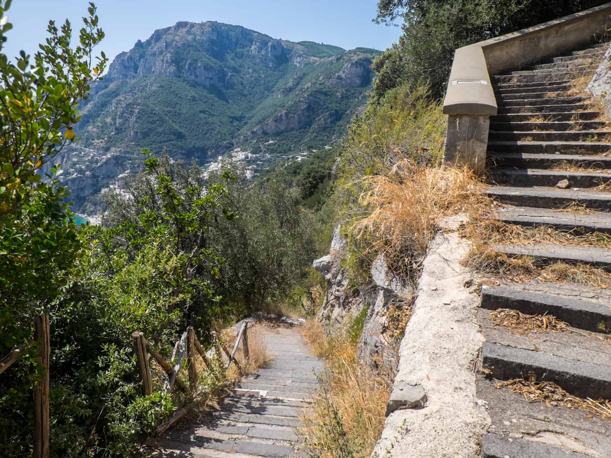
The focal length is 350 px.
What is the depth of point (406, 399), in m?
2.17
